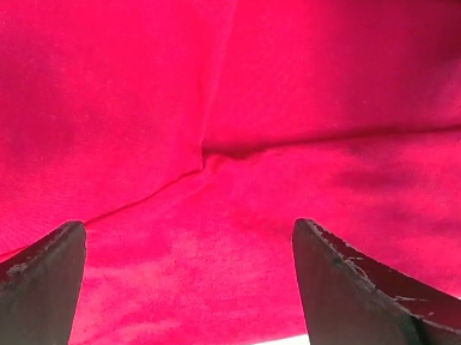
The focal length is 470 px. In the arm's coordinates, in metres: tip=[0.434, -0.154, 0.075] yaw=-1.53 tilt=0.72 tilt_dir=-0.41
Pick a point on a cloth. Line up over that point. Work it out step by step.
Cloth: pixel (46, 64)
Going straight down, the gripper lands at: (146, 190)
Gap right in the picture ≈ -0.037 m
Gap up in the picture ≈ 0.052 m
Picture right, in the arm's axes = (cos(yaw), sin(yaw)) = (cos(-1.53), sin(-1.53)) = (0.041, -0.999)
Picture up, in the arm's axes = (-sin(yaw), cos(yaw)) = (0.999, 0.041)
Move = gap right * picture right + gap up * picture up = -0.037 * (0.041, -0.999) + 0.052 * (0.999, 0.041) = (0.050, 0.039) m
Target = tip + move = (0.434, -0.154) + (0.050, 0.039) = (0.484, -0.115) m
Distance to move = sqrt(0.050^2 + 0.039^2) = 0.063 m
Lined up before moving (within 0.02 m)? 0.063 >= 0.02, so no
